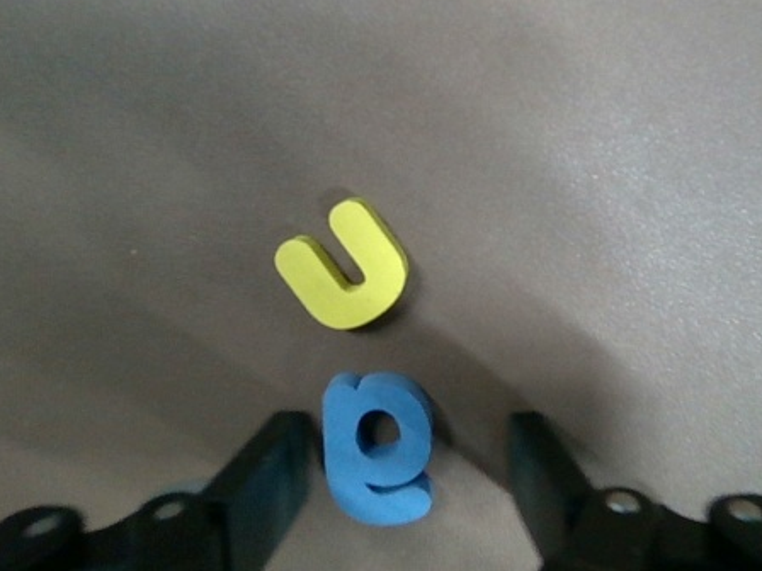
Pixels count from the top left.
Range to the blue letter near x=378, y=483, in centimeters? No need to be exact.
Roughly 14 centimeters.

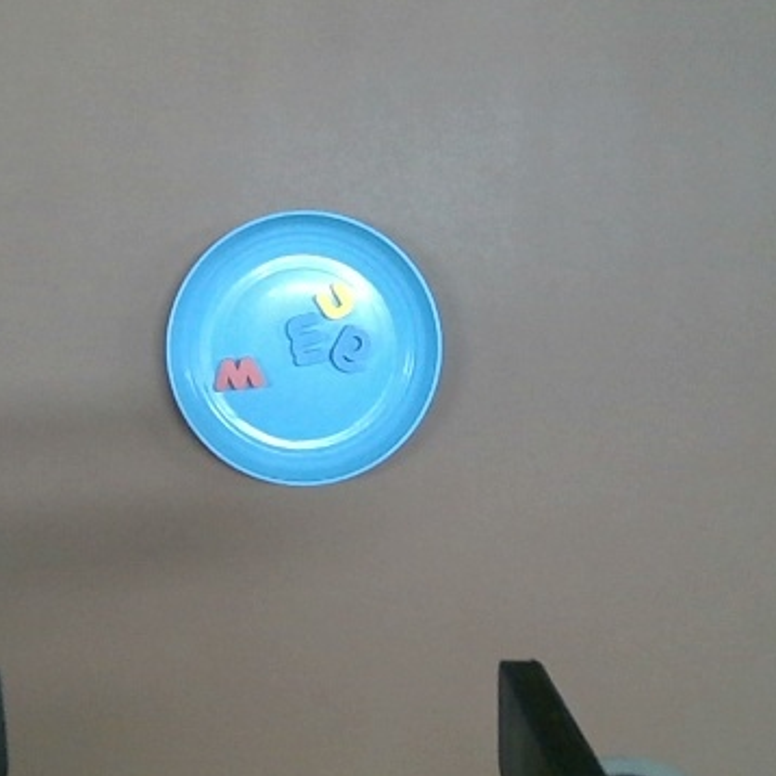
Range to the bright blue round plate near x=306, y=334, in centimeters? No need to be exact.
Roughly 62 centimeters.

